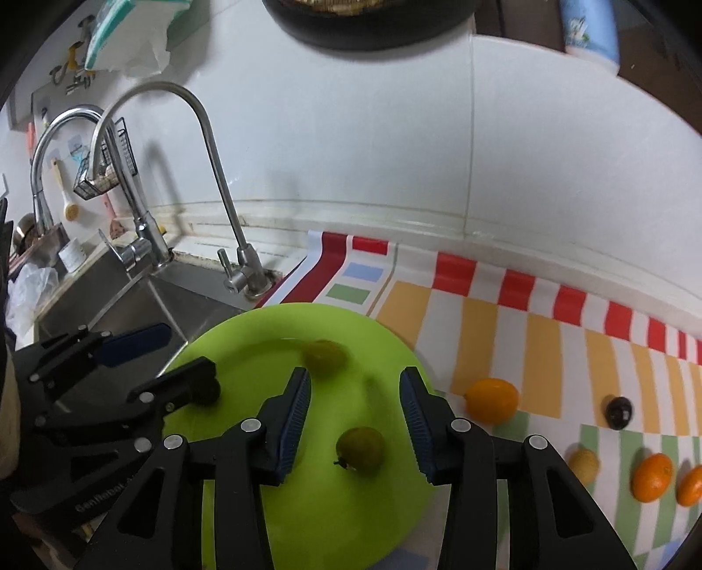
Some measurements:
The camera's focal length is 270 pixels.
At what distance from the camera does the spot at pixel (439, 310) appear?
A: 0.244m B: 0.053m C: 0.114m
Answer:
A
At what distance from the camera does the spot at pixel (392, 297) appear?
A: 0.088m B: 0.152m C: 0.262m
Answer:
C
How far into the scene is the spot at pixel (547, 391), counting from the camera?
A: 0.315m B: 0.165m C: 0.087m D: 0.046m
Answer:
B
